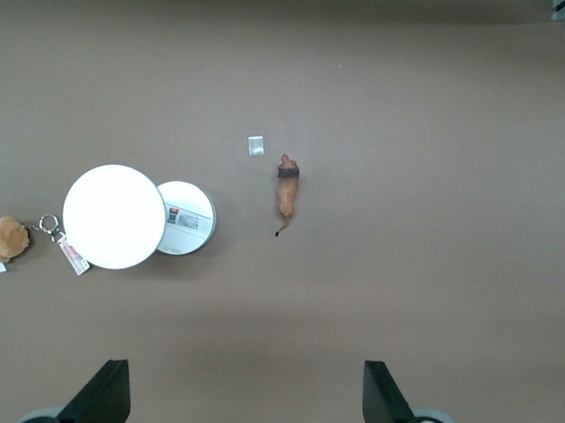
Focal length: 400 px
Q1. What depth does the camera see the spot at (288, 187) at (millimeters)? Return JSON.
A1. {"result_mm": 611}

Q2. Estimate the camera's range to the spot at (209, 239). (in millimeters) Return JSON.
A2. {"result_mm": 662}

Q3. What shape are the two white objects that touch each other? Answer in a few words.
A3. Round

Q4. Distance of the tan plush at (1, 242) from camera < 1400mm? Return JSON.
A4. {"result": true}

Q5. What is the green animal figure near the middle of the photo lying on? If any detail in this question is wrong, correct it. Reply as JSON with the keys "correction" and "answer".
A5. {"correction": "The animal figure is orange-brown, not green.", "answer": "a plain brownish-grey surface"}

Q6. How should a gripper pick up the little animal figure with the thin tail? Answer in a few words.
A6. Gently, around its body

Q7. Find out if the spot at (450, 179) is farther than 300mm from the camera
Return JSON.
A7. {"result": true}

